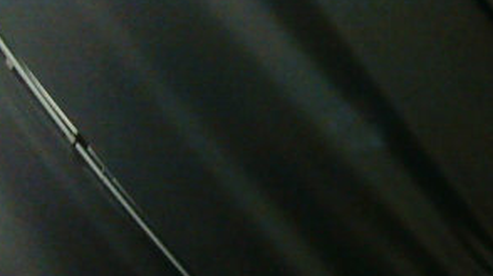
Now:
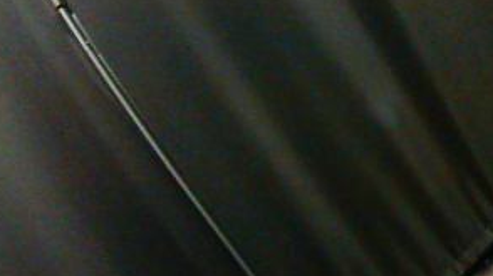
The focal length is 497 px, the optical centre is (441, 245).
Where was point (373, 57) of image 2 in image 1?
[365, 133]
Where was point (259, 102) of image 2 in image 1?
[266, 191]
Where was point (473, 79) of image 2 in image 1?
[461, 136]
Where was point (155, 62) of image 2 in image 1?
[169, 171]
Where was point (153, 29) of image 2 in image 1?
[165, 142]
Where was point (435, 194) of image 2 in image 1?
[443, 249]
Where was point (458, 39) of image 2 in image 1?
[441, 102]
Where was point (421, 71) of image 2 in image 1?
[411, 137]
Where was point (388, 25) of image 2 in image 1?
[374, 102]
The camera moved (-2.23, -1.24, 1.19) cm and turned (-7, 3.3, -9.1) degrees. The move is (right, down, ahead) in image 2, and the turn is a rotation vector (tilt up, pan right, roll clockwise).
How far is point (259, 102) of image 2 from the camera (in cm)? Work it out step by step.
Match in image 1: (266, 191)
Lens distortion: small
Corrected for the turn = (266, 191) rotated by (7, -3.3, 9.1) degrees = (245, 96)
Parallax in x = 245 - 259 = -14 px
Pixels from centre = 245 - 441 = -196 px
Depth = (focal length * move right - pixels from centre * move ahead) / parallax = (497 * (-2.23) - (-196) * 1.19) / (-14) = (-1108.31 - (-233.24)) / (-14) = -875.07 / (-14) = 62.5 cm
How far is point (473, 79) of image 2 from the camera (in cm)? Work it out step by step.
Match in image 1: (461, 136)
Lens distortion: small
Corrected for the turn = (461, 136) rotated by (7, -3.3, 9.1) degrees = (455, 73)
Parallax in x = 455 - 473 = -18 px
Pixels from centre = 455 - 441 = 14 px
Depth = (focal length * move right - pixels from centre * move ahead) / parallax = (497 * (-2.23) - 14 * 1.19) / (-18) = (-1108.31 - 16.66) / (-18) = -1124.97 / (-18) = 62.5 cm
